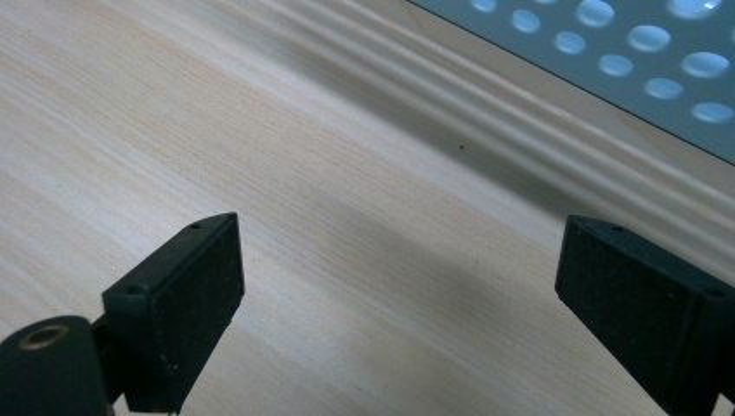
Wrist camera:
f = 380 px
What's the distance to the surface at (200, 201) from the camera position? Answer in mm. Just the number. 147
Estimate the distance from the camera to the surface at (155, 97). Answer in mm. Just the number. 153
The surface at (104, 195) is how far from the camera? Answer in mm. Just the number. 151
